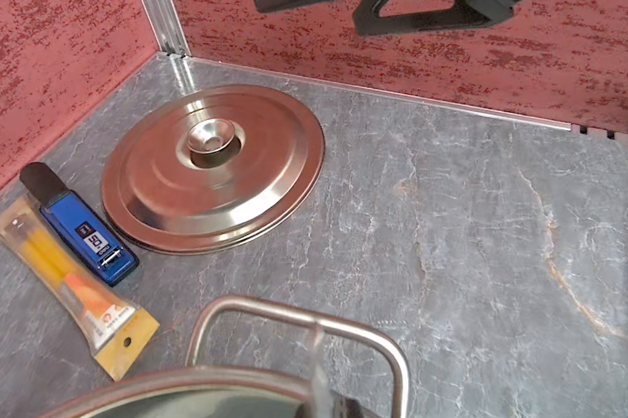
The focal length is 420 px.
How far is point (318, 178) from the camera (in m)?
0.472
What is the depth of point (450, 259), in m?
0.394
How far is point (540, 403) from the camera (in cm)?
31.0
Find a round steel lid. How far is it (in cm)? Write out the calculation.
Pixel: (211, 169)
Endpoints: (103, 205), (321, 133)
Size in the image = sqrt((321 - 103)**2 + (205 - 133)**2) = 230 px
Real size ~ 26.0 cm
Depth = focal length * real size / size in the image = 420 * 26.0 / 230 = 47.5 cm
